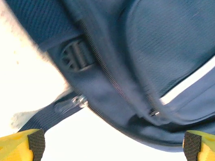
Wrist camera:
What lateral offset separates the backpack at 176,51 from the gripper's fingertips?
Maybe 6.6 centimetres right.

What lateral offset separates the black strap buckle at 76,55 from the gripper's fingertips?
Maybe 3.8 centimetres left.

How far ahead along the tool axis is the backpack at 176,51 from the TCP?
About 9.6 centimetres.

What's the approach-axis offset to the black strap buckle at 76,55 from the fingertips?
8.7 centimetres from the fingertips.

